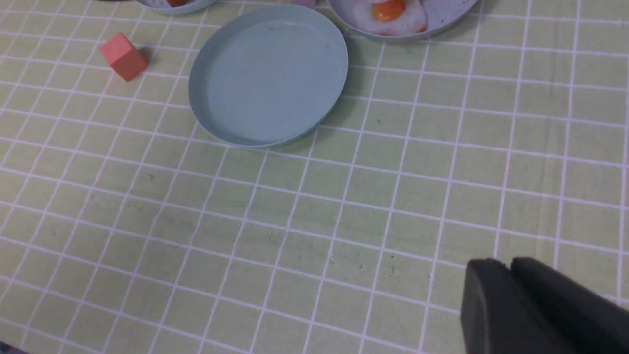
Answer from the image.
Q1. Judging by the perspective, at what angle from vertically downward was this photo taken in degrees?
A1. 27

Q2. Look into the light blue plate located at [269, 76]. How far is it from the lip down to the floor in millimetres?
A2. 15

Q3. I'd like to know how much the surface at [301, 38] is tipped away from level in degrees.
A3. 3

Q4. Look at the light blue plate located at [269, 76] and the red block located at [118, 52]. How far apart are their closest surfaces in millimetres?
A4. 75

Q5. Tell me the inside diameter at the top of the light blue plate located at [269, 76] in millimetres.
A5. 174

